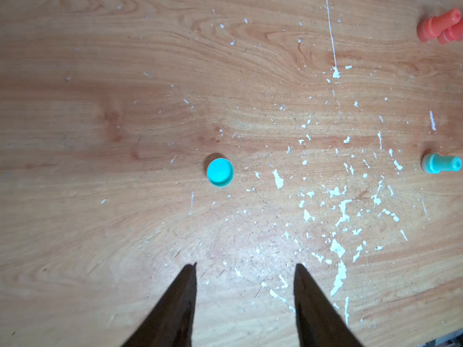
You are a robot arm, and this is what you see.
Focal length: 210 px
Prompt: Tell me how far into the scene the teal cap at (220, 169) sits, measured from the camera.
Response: It's 20.1 centimeters away.

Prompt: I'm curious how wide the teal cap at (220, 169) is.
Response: Approximately 2.6 centimeters.

